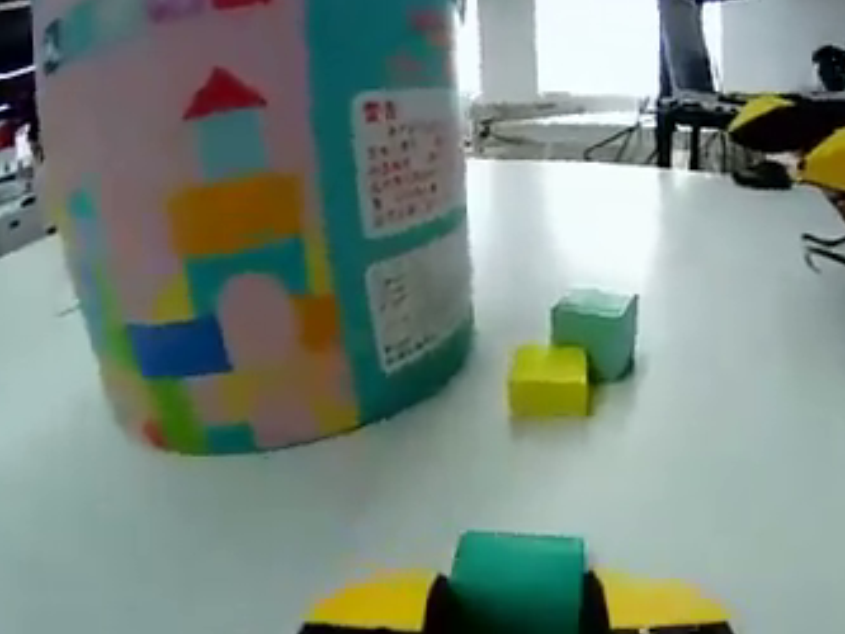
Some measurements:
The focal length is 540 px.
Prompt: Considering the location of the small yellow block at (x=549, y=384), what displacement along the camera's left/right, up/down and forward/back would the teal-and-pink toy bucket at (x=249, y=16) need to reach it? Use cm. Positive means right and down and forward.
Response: (+8.9, +10.8, +7.1)

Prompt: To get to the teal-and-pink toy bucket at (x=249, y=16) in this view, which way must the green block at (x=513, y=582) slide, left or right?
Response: left

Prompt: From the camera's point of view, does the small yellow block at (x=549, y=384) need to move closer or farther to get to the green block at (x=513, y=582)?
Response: closer

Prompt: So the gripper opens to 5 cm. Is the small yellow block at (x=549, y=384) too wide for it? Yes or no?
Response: no

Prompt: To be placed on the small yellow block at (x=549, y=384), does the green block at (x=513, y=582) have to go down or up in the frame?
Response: up

